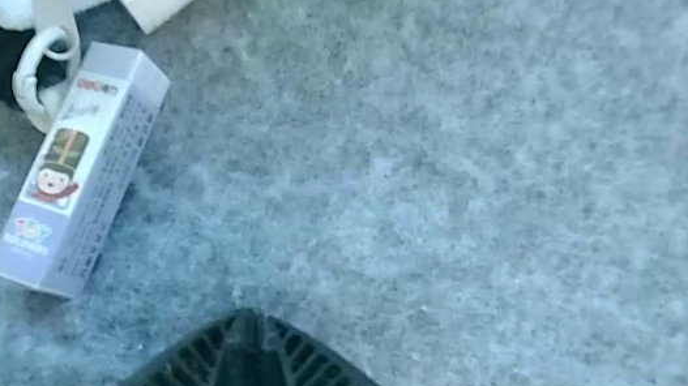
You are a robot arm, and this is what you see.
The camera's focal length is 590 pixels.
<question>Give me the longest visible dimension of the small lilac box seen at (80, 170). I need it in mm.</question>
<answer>59</answer>
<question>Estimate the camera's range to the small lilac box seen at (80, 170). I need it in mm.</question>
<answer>133</answer>
